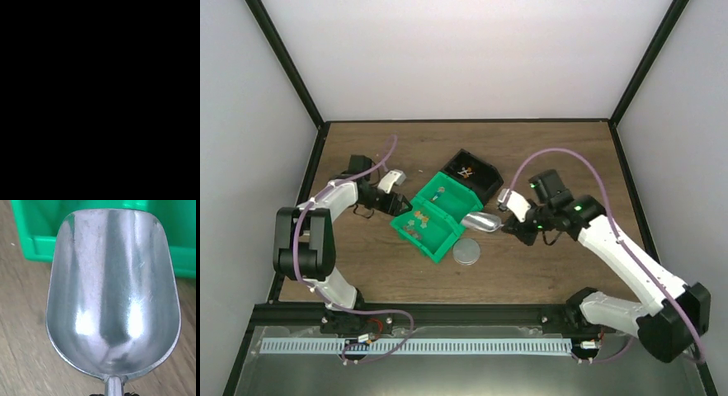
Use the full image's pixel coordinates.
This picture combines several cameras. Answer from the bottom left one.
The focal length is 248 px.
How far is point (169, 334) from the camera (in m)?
0.103
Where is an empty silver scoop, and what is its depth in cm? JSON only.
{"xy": [114, 294], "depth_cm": 11.7}
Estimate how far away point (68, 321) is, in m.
0.108
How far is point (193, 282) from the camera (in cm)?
27.4
